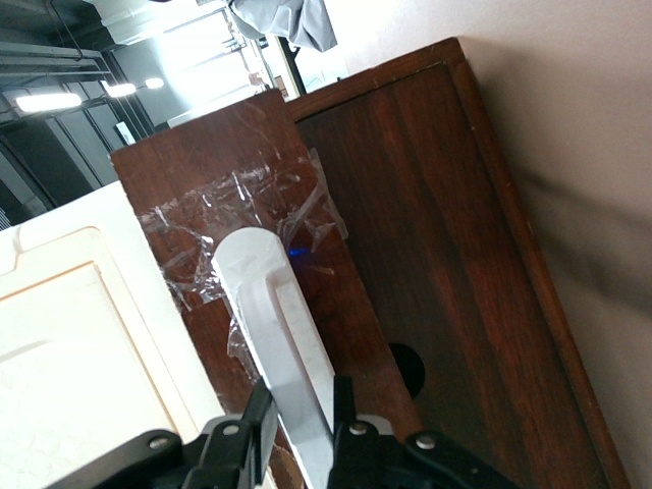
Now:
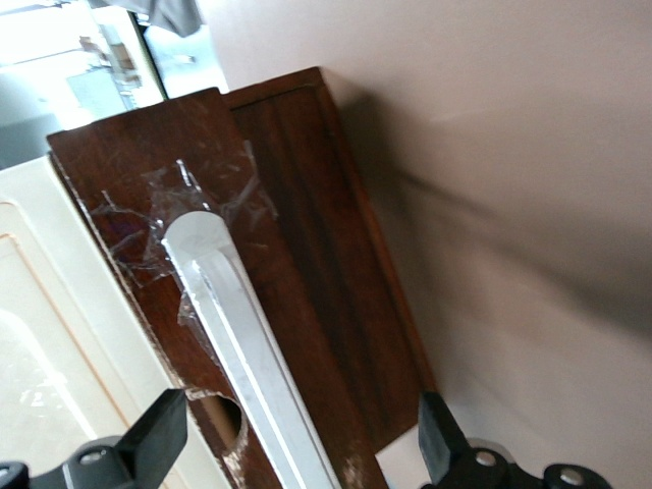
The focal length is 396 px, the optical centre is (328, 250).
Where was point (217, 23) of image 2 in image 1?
[345, 22]
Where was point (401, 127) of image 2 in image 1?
[593, 103]
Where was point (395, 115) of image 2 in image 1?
[582, 84]
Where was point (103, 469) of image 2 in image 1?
on the gripper
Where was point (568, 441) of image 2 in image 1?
out of view
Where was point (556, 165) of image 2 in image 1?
out of view
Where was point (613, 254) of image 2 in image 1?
out of view
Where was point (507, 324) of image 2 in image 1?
out of view
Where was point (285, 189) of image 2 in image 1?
[405, 207]
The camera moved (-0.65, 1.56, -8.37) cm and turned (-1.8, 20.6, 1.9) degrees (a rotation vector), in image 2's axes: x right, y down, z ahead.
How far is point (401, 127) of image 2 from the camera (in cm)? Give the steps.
Same point in image 1: (593, 103)
Lens distortion: small
With the camera's turn undone = (593, 103) rotated by (1.8, -20.6, -1.9) degrees = (418, 106)
Disparity in y = 106 - 127 = -21 px
Pixels from centre = 106 - 250 = -144 px
Depth = (focal length * move down - pixels from centre * move ahead) / disparity = (396 * 1.56 - (-144) * (-8.37)) / (-21) = (617.76 - 1205.28) / (-21) = -587.52 / (-21) = 28.0 cm
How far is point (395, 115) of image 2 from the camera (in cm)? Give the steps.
Same point in image 1: (582, 84)
Lens distortion: small
With the camera's turn undone = (582, 84) rotated by (1.8, -20.6, -1.9) degrees = (410, 88)
Disparity in y = 88 - 115 = -27 px
Pixels from centre = 88 - 250 = -162 px
Depth = (focal length * move down - pixels from centre * move ahead) / disparity = (396 * 1.56 - (-162) * (-8.37)) / (-27) = (617.76 - 1355.94) / (-27) = -738.18 / (-27) = 27.3 cm
